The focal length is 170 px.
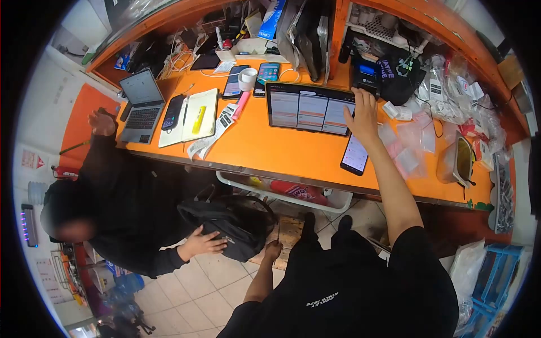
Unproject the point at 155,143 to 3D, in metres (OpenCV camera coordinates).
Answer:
(-0.543, -0.143, 0.607)

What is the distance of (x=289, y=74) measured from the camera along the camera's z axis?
556mm

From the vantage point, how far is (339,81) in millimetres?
557

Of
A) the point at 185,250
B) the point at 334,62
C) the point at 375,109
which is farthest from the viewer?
the point at 185,250

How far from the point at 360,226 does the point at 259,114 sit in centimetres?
116.1

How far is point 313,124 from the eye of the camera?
504mm

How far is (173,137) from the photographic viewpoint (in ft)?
1.919

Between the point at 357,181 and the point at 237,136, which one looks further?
the point at 237,136

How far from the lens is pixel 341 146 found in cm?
51.0

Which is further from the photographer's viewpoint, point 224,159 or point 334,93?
point 224,159

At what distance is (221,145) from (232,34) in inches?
17.95

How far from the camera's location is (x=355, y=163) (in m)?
0.493

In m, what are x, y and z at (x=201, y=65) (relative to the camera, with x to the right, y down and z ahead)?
(-0.371, -0.529, 0.645)

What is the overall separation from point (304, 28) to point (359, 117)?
0.293 m

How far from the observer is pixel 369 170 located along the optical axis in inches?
19.41

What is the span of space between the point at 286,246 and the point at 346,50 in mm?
959

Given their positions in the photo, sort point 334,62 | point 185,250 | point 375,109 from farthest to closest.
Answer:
1. point 185,250
2. point 334,62
3. point 375,109

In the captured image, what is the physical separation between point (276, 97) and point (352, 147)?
0.276m

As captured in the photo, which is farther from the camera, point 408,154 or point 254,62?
point 254,62

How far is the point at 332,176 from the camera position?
501 mm

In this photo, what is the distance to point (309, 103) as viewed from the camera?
1.434 ft

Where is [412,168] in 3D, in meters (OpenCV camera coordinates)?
(0.457, -0.024, 0.466)

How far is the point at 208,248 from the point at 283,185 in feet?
1.870
